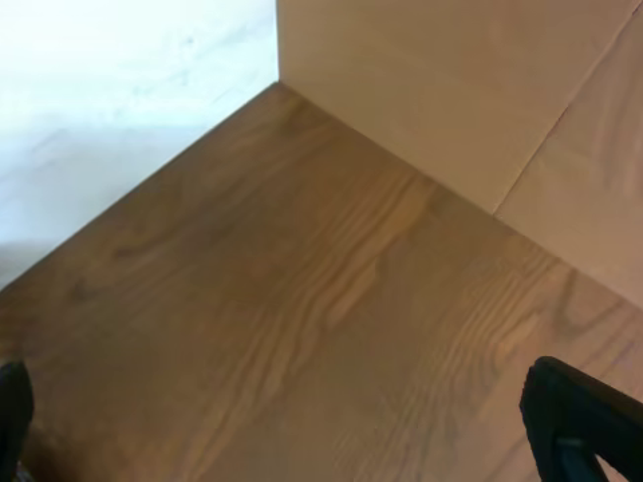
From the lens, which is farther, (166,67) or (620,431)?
(166,67)

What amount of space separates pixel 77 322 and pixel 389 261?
1.337ft

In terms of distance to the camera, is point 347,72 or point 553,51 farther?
point 347,72

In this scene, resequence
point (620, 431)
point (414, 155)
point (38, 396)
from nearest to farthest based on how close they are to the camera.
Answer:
point (620, 431) → point (38, 396) → point (414, 155)

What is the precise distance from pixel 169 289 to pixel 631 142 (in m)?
0.53

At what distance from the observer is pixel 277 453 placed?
1.523ft

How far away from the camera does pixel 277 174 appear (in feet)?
2.12

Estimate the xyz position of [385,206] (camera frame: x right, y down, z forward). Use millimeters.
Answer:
(89, -48, 625)

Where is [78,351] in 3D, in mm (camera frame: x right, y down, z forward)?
(-296, 135, 505)

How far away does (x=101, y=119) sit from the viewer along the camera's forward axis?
0.51 metres

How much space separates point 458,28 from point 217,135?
0.38 m

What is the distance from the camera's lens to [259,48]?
26.02 inches

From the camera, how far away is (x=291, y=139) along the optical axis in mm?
679

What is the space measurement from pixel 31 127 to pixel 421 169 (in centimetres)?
50.7

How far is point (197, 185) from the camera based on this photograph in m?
0.63

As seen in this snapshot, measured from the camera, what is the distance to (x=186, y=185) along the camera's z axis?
2.068 ft

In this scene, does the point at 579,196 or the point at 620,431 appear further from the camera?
the point at 579,196

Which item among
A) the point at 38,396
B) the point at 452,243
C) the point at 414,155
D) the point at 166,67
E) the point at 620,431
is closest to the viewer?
the point at 620,431

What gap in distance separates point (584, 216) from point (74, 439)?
24.98 inches

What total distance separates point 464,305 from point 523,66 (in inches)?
10.99

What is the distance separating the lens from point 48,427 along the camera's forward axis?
46.2 centimetres

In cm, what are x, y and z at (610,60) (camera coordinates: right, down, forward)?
(25.5, -16.0, 40.3)

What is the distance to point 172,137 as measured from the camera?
2.056ft
